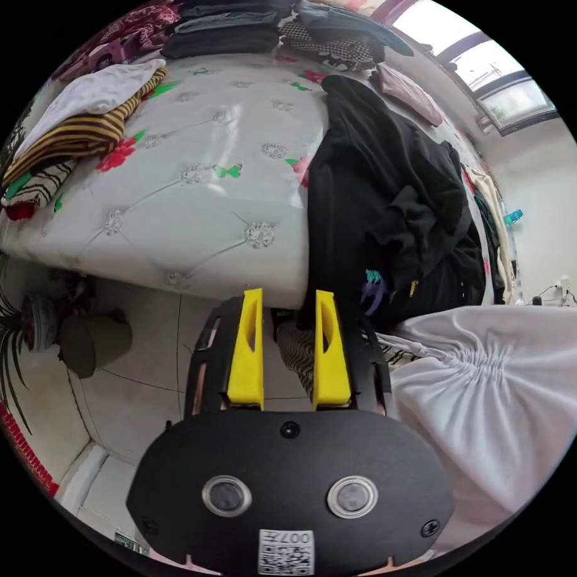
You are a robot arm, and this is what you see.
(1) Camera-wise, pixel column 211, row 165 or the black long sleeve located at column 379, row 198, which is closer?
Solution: The closer one is pixel column 211, row 165.
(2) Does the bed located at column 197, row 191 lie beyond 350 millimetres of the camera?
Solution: Nope.
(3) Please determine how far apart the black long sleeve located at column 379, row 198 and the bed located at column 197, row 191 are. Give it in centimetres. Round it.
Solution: That's roughly 29 centimetres.
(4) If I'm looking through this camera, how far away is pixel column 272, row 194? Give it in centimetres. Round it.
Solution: About 23 centimetres.
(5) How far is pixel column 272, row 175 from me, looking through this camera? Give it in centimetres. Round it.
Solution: It's roughly 23 centimetres from the lens.
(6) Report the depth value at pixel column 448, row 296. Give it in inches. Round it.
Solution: Roughly 12 inches.
